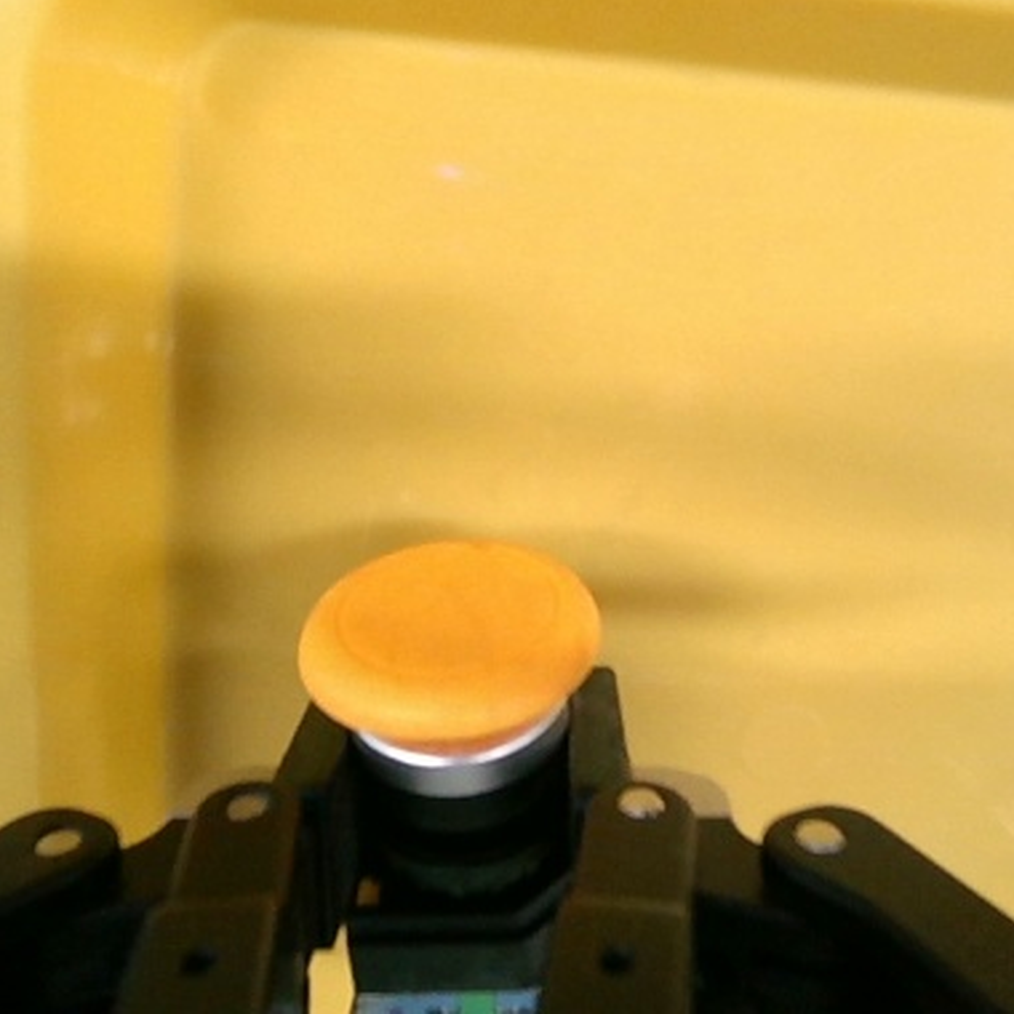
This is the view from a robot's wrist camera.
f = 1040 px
Could you tell me whether the yellow-capped button would fit into a gap 8 cm wide? Return a boolean.
true

What's the 3D distance the yellow-capped button near (444, 647) to the yellow tray near (841, 254)?
around 8.9 cm

Please report the distance between the lens and the yellow-capped button.
around 12.8 cm

